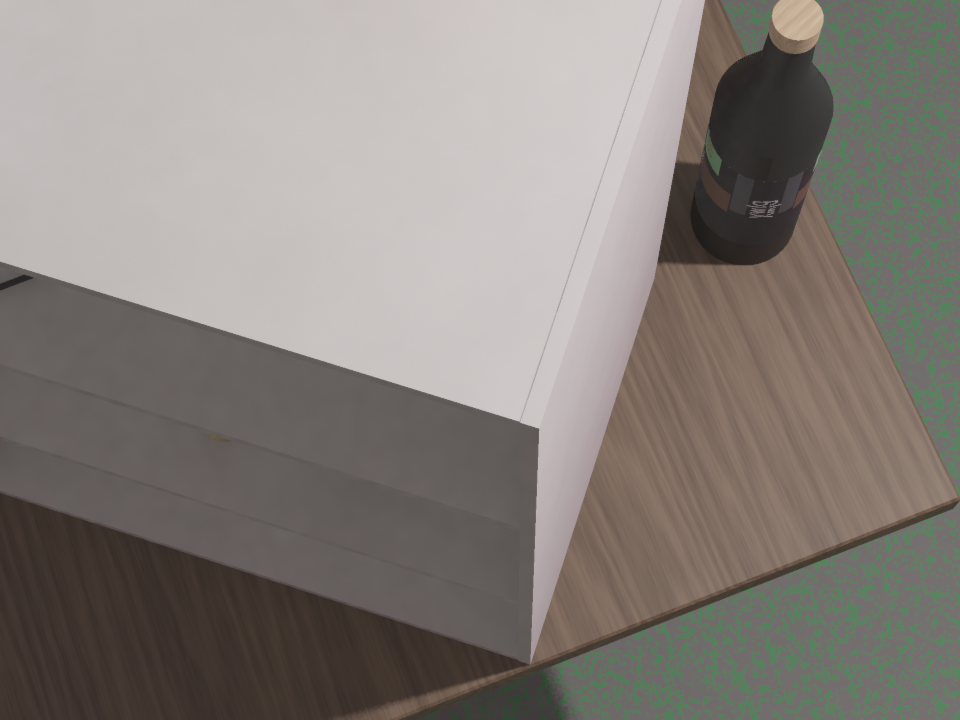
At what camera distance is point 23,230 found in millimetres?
864

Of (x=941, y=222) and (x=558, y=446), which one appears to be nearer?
(x=558, y=446)

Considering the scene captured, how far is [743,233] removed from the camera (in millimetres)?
1391

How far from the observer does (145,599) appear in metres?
1.376

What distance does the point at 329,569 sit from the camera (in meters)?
1.372

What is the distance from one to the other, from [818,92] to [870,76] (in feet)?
3.256

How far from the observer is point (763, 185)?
131.1 centimetres

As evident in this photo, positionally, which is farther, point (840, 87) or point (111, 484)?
point (840, 87)

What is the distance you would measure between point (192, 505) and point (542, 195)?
1.951 feet

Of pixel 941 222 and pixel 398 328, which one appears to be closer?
pixel 398 328

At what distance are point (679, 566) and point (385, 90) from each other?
586mm

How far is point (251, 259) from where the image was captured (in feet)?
2.815

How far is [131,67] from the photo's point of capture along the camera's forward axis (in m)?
0.888

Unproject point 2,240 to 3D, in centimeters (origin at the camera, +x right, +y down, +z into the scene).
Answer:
(-20.5, -5.1, 86.3)

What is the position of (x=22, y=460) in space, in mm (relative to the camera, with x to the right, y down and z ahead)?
(-319, 70, 1401)

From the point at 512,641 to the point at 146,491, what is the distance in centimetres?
27.4

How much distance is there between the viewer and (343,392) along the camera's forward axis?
3.378 feet

